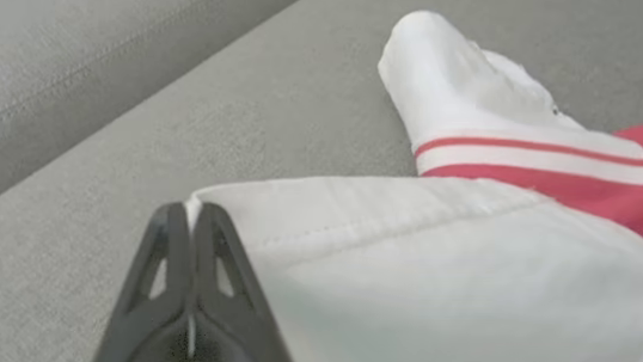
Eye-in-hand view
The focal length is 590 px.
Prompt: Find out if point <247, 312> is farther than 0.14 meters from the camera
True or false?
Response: False

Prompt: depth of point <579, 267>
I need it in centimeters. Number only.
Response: 15.8

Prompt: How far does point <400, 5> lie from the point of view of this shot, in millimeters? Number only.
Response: 414

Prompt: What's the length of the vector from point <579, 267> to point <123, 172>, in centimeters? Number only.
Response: 22.0

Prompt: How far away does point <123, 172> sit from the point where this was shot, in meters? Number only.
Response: 0.300

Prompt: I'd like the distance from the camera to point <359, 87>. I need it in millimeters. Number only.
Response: 341

